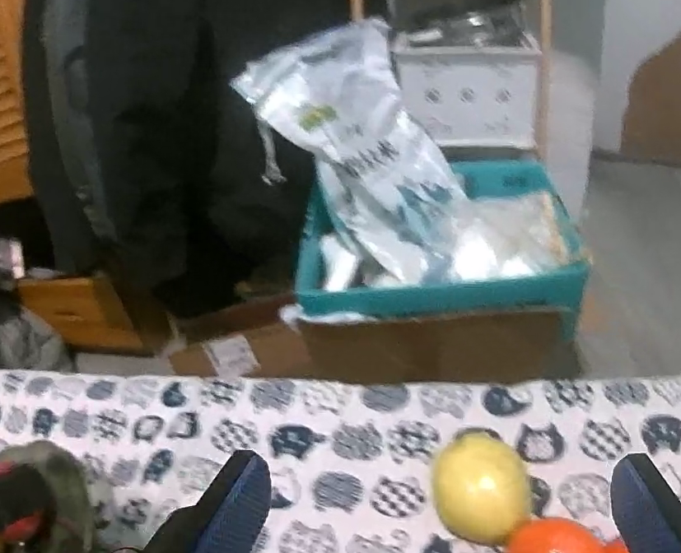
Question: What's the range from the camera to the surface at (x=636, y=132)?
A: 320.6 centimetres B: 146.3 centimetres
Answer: B

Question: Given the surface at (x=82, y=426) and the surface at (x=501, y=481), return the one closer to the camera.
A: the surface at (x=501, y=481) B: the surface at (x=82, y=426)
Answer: A

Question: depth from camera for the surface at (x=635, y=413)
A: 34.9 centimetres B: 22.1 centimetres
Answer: A

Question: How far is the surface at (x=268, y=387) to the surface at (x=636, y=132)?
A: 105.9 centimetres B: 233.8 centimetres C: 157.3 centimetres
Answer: C

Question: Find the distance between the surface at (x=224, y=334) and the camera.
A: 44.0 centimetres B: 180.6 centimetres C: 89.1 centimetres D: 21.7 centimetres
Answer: C

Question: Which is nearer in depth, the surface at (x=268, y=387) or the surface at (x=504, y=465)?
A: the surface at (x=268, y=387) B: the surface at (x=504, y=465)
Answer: B

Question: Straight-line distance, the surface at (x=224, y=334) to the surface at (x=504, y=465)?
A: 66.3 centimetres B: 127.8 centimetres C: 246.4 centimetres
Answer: A

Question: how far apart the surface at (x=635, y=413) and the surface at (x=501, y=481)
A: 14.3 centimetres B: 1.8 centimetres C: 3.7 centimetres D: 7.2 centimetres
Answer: A

